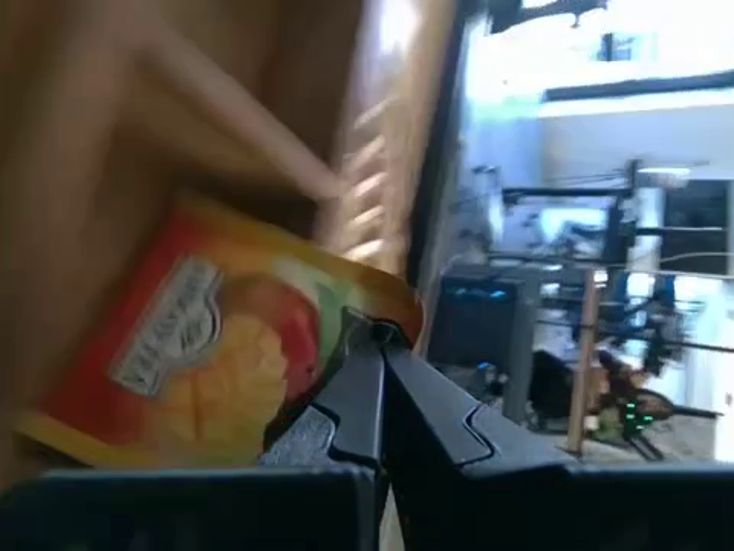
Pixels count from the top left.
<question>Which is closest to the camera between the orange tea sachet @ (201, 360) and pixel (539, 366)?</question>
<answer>The orange tea sachet @ (201, 360)</answer>
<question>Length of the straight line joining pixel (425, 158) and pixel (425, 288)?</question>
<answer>0.08 m</answer>
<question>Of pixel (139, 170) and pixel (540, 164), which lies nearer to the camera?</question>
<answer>Pixel (139, 170)</answer>
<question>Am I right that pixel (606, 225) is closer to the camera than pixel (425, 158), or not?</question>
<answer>No</answer>
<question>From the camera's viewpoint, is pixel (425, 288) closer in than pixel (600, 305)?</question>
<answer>Yes</answer>
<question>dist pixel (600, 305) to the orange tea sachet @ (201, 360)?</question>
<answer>3.20 m</answer>
